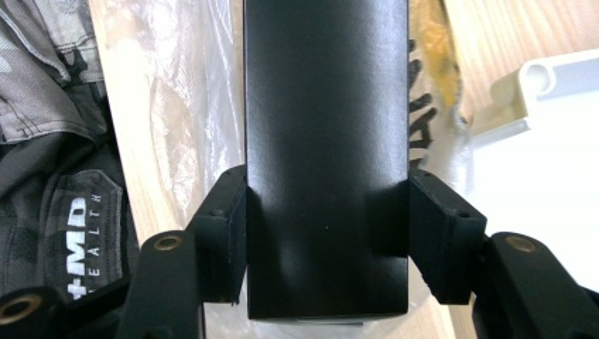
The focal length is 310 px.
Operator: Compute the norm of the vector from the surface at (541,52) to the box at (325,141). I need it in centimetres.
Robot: Best guess: 26.0 cm.
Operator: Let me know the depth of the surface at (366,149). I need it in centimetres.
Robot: Estimated at 9.3 cm.
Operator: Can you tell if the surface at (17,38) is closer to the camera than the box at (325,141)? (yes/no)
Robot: no
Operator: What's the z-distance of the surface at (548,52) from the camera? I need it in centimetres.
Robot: Around 24.9 cm.
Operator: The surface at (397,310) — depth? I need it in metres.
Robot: About 0.093 m from the camera.
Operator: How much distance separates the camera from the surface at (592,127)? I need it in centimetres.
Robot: It's about 24.4 cm away.
